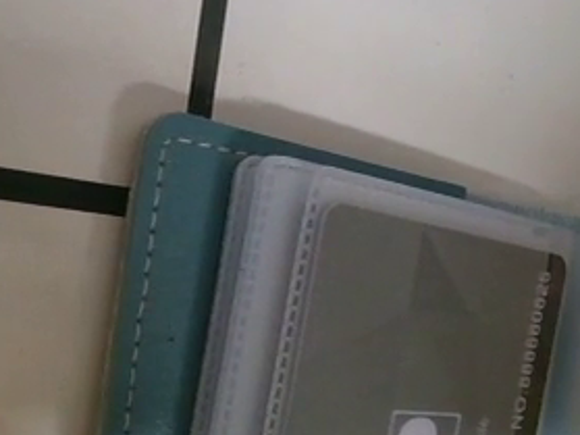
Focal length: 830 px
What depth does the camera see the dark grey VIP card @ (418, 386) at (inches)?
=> Somewhere near 4.9 in.
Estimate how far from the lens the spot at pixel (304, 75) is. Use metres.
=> Somewhere near 0.125 m.
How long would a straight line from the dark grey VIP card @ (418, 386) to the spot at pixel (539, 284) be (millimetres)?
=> I'd say 30 mm.
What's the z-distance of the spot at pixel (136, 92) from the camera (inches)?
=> Maybe 4.3 in.
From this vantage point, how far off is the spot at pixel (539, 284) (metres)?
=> It's 0.139 m away.
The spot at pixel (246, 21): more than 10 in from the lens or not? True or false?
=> false
